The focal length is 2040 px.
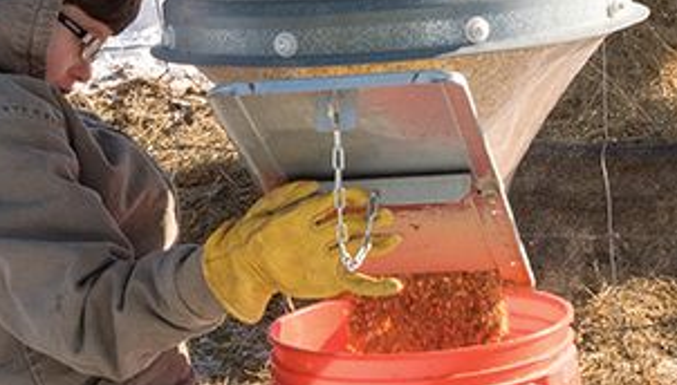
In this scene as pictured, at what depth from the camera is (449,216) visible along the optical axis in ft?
7.86

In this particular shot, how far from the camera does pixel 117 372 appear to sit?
96.3 inches

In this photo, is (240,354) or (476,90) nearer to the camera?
(476,90)

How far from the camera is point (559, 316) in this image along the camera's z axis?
8.82 feet

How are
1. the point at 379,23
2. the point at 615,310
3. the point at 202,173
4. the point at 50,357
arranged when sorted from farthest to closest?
the point at 202,173 → the point at 615,310 → the point at 50,357 → the point at 379,23

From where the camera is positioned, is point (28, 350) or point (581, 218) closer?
point (28, 350)

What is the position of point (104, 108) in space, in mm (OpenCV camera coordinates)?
(-814, -292, 7089)

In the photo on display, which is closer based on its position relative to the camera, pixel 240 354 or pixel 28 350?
pixel 28 350

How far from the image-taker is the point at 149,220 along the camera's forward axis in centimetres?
280

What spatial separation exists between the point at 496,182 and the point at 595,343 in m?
2.63

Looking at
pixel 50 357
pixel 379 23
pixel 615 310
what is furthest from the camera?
pixel 615 310

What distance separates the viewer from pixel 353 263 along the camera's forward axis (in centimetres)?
222

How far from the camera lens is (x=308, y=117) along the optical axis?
224 cm

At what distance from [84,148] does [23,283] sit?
1.03 feet

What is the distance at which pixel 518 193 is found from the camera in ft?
16.7

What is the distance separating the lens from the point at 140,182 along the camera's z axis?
2783 millimetres

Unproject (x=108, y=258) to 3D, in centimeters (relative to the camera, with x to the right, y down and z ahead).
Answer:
(-27, 8, 243)

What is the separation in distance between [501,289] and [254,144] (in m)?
0.48

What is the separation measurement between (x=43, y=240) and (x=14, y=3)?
1.11ft

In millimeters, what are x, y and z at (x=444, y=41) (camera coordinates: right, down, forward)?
(112, -159, 2159)

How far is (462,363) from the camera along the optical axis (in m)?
2.43

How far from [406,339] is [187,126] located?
4290 mm

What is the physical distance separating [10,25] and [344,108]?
592 millimetres
